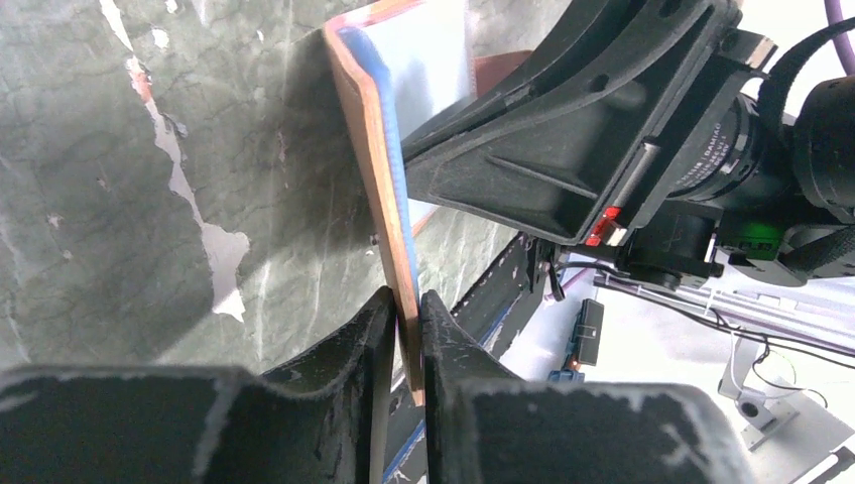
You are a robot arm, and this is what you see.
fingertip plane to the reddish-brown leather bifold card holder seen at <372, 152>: 0.6 centimetres.
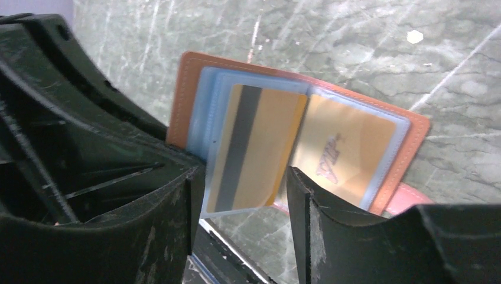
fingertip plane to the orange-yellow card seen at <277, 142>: 3.4 centimetres.
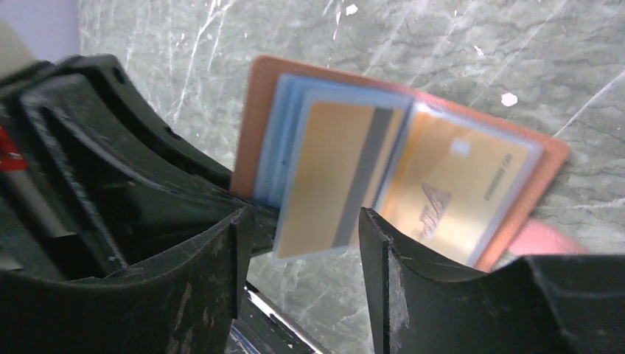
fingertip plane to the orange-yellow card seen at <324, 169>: 2.3 centimetres.
